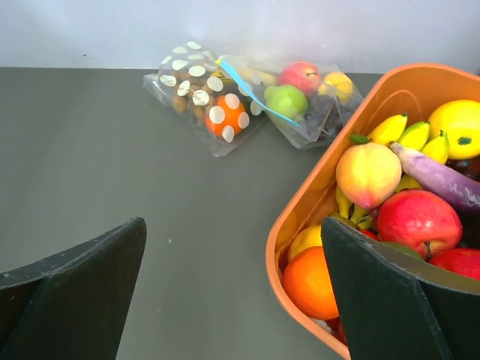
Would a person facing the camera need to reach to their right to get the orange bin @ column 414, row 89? no
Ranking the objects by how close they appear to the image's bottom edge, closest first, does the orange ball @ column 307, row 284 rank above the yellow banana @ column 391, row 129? yes
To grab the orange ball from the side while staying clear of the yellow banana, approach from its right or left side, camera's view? left
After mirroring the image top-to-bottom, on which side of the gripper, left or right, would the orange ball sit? right
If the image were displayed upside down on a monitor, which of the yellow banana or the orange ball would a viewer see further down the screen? the yellow banana
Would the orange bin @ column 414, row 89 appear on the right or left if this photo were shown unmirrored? right
